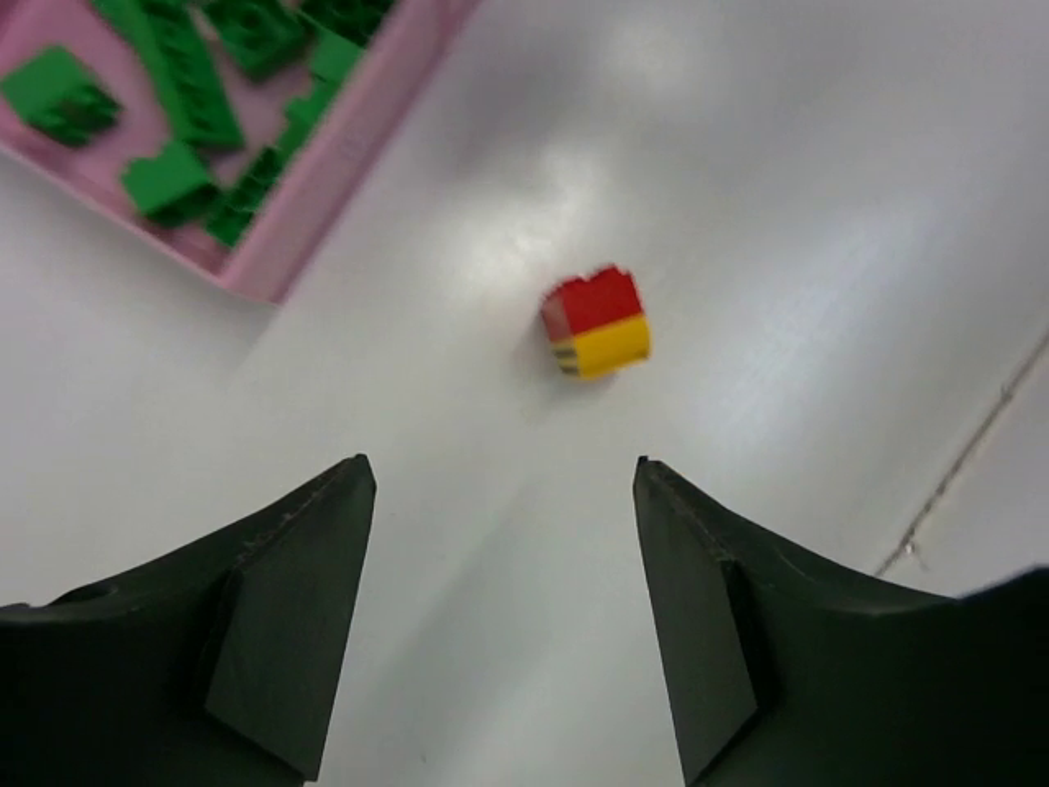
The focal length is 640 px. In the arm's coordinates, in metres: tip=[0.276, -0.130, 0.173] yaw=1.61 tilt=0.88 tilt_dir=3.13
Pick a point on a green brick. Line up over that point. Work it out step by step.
Green brick: at (53, 90)
Where the gripper would land: (493, 435)
Offset right in the picture ~ -0.178 m
Offset up in the picture ~ 0.143 m
Picture right, in the arm's axes = (cos(yaw), sin(yaw)) = (cos(1.61), sin(1.61)) = (-0.039, 0.999)
Picture up, in the arm's axes = (-sin(yaw), cos(yaw)) = (-0.999, -0.039)
Move = offset right * picture right + offset up * picture up = -0.178 * (-0.039, 0.999) + 0.143 * (-0.999, -0.039) = (-0.136, -0.183) m
Target = tip + move = (0.276, -0.130) + (-0.136, -0.183) = (0.140, -0.313) m
Distance to move = sqrt((-0.136)**2 + (-0.183)**2) = 0.228 m
Lined up to begin with (within 0.02 m)? 0.228 >= 0.02, so no
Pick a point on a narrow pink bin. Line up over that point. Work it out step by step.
Narrow pink bin: at (322, 179)
Where the gripper would land: (493, 435)
Offset right in the picture ~ -0.069 m
Offset up in the picture ~ 0.107 m
Picture right, in the arm's axes = (cos(yaw), sin(yaw)) = (cos(1.61), sin(1.61)) = (-0.039, 0.999)
Picture up, in the arm's axes = (-sin(yaw), cos(yaw)) = (-0.999, -0.039)
Move = offset right * picture right + offset up * picture up = -0.069 * (-0.039, 0.999) + 0.107 * (-0.999, -0.039) = (-0.104, -0.073) m
Target = tip + move = (0.276, -0.130) + (-0.104, -0.073) = (0.172, -0.203) m
Distance to move = sqrt((-0.104)**2 + (-0.073)**2) = 0.127 m
Lined up to begin with (within 0.02 m)? 0.127 >= 0.02, so no
